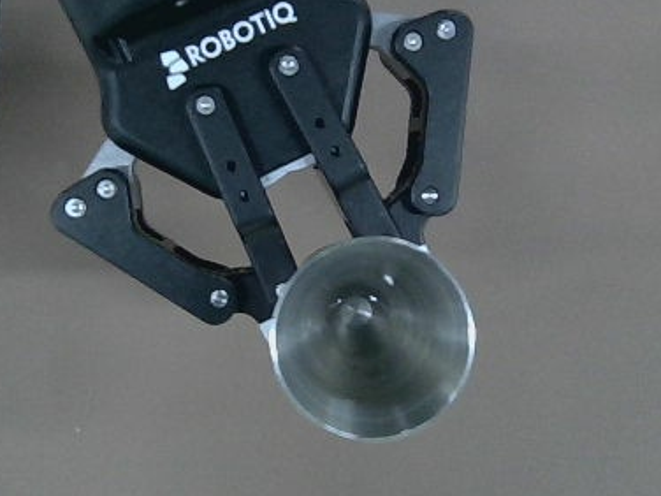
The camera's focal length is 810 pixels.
> What's the length of the vector from the jigger at (377, 340) to the spot at (289, 64) (meters)?
0.078
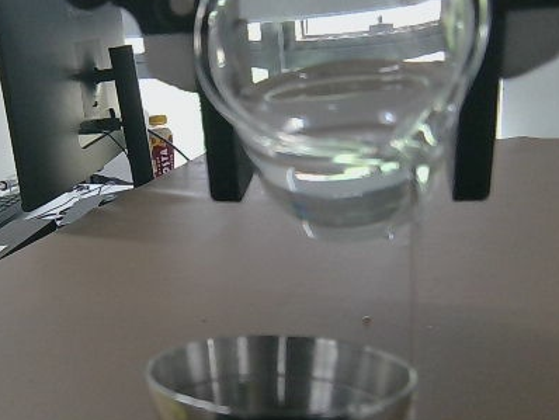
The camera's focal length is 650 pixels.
> What's the length of the vector from the thin stream at (413, 332) to the spot at (110, 246) (meters)?
0.431
